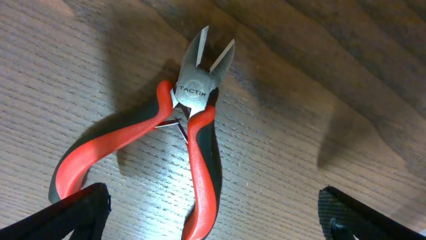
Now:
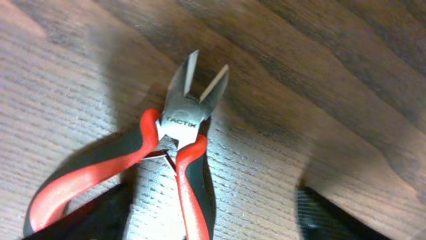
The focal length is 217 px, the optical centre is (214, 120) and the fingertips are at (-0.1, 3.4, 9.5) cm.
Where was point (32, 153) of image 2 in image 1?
[57, 125]
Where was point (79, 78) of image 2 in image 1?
[101, 54]
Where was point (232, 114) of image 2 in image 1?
[238, 87]
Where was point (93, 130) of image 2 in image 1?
[112, 102]
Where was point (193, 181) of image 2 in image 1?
[202, 147]
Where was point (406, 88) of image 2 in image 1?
[394, 63]
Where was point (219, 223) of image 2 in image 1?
[224, 192]
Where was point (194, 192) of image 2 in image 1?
[203, 157]
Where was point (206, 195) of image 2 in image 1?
[213, 162]
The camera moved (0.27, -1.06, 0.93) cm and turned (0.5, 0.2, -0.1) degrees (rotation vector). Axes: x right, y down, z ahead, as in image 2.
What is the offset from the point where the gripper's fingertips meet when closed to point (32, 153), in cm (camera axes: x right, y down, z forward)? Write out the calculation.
In image 1: (57, 125)
Lens distortion: small
With the camera's turn undone = (57, 125) rotated by (-0.5, -0.2, 0.1) degrees = (56, 127)
Shift in y = 127 - 153 = -26 px
Pixels from centre = 127 - 120 = 7 px
Depth = (focal length × move down - pixels from centre × move ahead) / shift = (217 × (-1.06) - 7 × 0.93) / (-26) = (-230.02 - 6.51) / (-26) = -236.53 / (-26) = 9.1 cm
Right of the camera = (x - centre x) × depth / focal length = (32 - 214) × 9.1 / 217 = -7.6 cm
Down from the camera = (y - centre y) × depth / focal length = (153 - 120) × 9.1 / 217 = 1.4 cm
Offset = (right, down, depth) - fingertips = (-7.6, 1.4, 9.1) - (-0.1, 3.4, 9.5) = (-7.5, -2.0, -0.4) cm
Between the fingers? no
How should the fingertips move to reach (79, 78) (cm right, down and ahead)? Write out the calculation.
In image 1: (101, 54)
Lens distortion: small
With the camera's turn undone = (101, 54) rotated by (-0.5, -0.2, 0.1) degrees = (100, 56)
Shift in y = 56 - 78 = -22 px
Pixels from centre = 56 - 120 = -64 px
Depth = (focal length × move down - pixels from centre × move ahead) / shift = (217 × (-1.06) - (-64) × 0.93) / (-22) = (-230.02 - (-59.52)) / (-22) = -170.5 / (-22) = 7.8 cm
Right of the camera = (x - centre x) × depth / focal length = (79 - 214) × 7.8 / 217 = -4.9 cm
Down from the camera = (y - centre y) × depth / focal length = (78 - 120) × 7.8 / 217 = -1.5 cm
Offset = (right, down, depth) - fingertips = (-4.9, -1.5, 7.8) - (-0.1, 3.4, 9.5) = (-4.8, -4.9, -1.7) cm
Between the fingers? no
